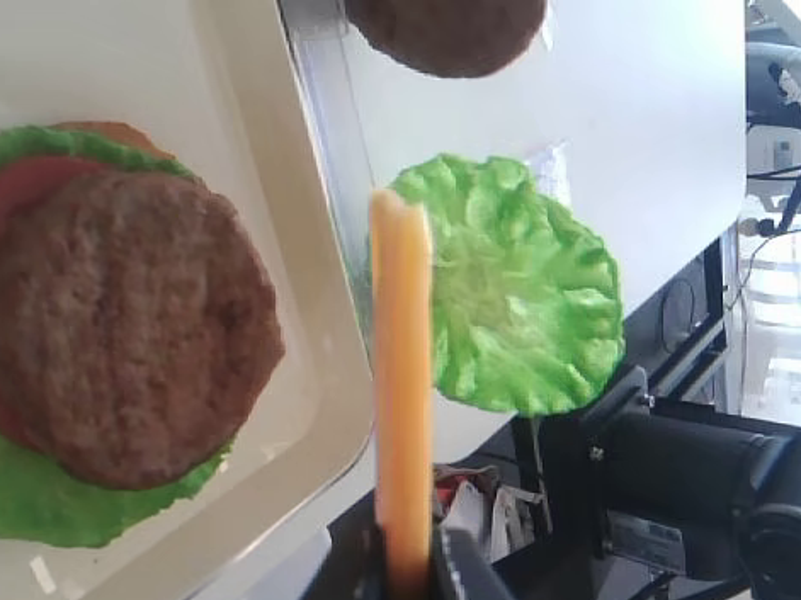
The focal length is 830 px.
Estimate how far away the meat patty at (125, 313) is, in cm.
24.0
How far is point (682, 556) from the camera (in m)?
0.52
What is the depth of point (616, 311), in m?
0.31
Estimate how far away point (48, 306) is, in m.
0.21
